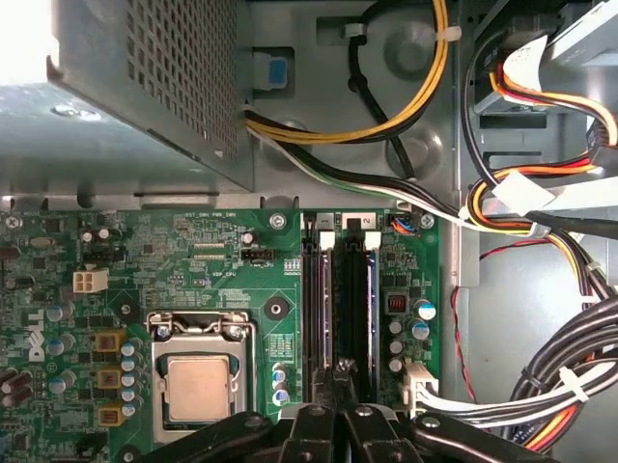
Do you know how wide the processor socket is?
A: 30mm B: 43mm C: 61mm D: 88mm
A
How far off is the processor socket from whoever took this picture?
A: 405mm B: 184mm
B
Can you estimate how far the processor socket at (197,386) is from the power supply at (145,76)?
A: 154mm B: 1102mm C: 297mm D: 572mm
A
